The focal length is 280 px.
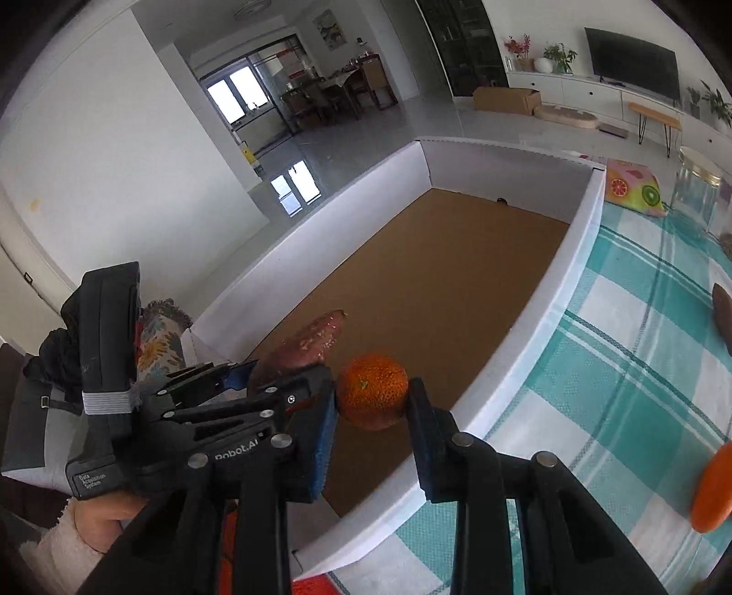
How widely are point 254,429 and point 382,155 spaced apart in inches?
93.56

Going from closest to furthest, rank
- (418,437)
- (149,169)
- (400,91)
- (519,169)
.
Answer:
1. (418,437)
2. (519,169)
3. (149,169)
4. (400,91)

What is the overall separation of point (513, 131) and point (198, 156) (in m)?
2.279

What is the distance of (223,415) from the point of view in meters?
0.123

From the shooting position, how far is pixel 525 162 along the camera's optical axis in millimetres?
291

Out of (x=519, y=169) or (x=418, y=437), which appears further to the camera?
(x=519, y=169)

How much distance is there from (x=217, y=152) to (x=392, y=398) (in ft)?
6.517

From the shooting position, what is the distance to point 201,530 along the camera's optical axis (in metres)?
0.041

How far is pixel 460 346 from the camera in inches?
10.65

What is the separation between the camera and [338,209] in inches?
14.61

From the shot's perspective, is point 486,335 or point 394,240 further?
point 394,240

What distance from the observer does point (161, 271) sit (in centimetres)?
157.3

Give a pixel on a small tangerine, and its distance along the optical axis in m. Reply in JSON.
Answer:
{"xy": [373, 395], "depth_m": 0.107}

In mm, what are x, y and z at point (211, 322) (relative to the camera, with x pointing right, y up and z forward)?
(-202, -10, 318)

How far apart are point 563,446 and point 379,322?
0.775ft

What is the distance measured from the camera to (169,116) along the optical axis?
1078mm

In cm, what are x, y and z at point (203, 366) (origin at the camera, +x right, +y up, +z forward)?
(-13.2, -4.1, 19.3)

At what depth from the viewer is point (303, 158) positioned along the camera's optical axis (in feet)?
9.319

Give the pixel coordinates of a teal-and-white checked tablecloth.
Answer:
(641, 375)
